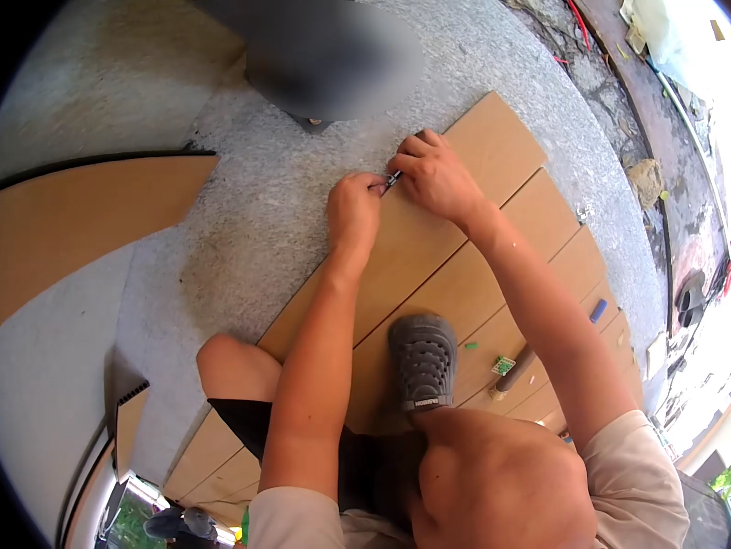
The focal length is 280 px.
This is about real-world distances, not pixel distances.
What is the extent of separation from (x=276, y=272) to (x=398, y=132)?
0.32 metres

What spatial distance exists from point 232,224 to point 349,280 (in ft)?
0.90

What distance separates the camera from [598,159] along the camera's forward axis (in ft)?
1.23

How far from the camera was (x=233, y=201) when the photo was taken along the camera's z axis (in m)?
0.44

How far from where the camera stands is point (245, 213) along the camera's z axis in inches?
17.75

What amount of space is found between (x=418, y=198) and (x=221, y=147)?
0.34 m

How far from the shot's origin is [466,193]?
1.117 ft

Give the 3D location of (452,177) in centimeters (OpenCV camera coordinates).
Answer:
(11.0, -12.6, 33.8)

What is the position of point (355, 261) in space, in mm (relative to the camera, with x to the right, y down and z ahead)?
(-12, -15, 331)

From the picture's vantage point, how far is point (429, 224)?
16.64 inches

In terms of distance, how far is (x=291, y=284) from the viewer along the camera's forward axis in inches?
19.81

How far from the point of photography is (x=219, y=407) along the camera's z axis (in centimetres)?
42.8

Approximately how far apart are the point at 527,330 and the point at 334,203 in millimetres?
307

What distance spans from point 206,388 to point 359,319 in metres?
0.33

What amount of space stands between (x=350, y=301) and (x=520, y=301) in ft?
0.71

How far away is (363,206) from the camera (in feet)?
1.13

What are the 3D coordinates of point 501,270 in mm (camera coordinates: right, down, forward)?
(173, -6, 331)

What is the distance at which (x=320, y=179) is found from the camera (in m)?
0.43
